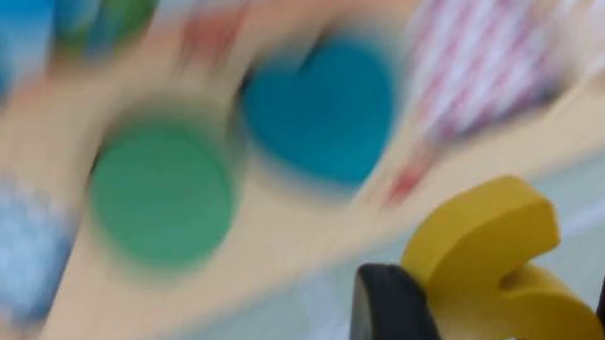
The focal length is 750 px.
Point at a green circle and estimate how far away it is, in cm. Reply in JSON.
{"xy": [161, 192], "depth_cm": 19.1}
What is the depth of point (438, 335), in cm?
9.1
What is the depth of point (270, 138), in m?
0.195
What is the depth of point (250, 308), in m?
0.197
